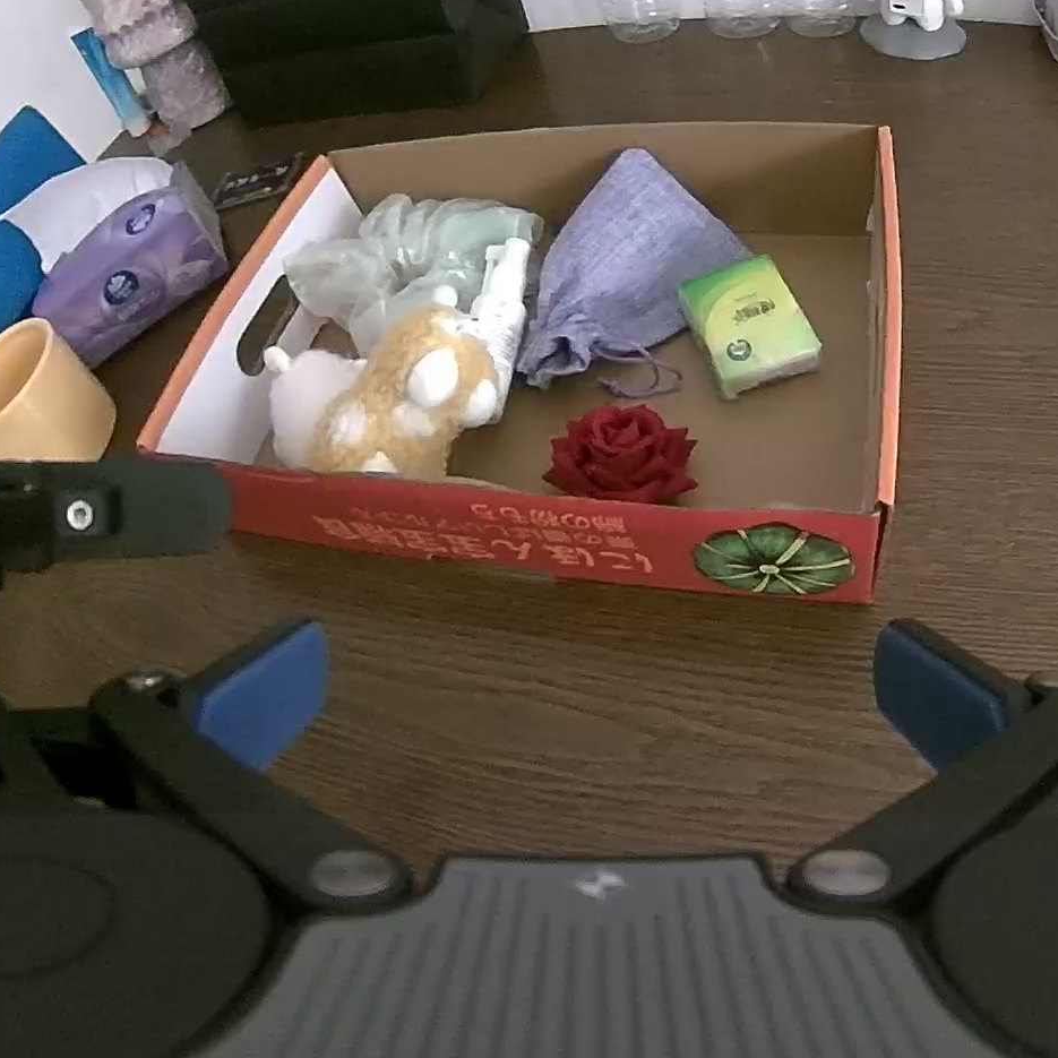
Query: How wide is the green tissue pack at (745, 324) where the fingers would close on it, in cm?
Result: roughly 5.3 cm
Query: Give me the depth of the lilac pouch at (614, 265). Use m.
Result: roughly 0.408 m
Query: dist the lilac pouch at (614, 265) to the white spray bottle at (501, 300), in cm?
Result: roughly 5.8 cm
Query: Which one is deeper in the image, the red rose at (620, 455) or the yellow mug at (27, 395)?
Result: the yellow mug
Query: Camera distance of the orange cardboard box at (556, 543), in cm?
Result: roughly 32.5 cm
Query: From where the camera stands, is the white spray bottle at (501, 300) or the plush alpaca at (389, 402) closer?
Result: the plush alpaca
